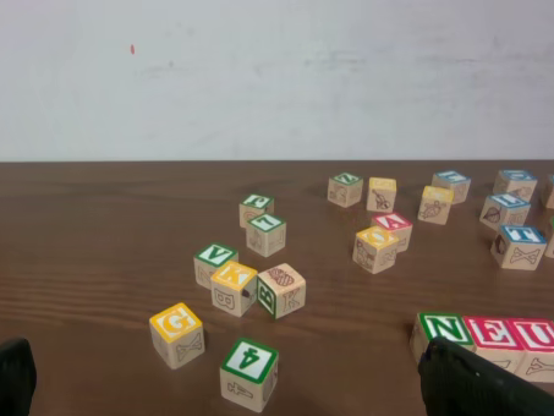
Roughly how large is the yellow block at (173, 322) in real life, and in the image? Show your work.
Physical size ~ 2.8 cm
Edges: (159, 330), (192, 312)
Size in pixels = sqrt((192 - 159)**2 + (330 - 312)**2) = 38 px
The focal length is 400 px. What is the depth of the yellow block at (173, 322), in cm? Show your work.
Distance from the camera = focal length * physical size / size in pixels = 400 * 2.8 / 38 = 29.5 cm
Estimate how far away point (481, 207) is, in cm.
46.8
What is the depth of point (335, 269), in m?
0.383
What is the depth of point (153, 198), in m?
0.527
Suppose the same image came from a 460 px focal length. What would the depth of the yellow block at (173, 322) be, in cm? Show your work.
Distance from the camera = focal length * physical size / size in pixels = 460 * 2.8 / 38 = 33.9 cm
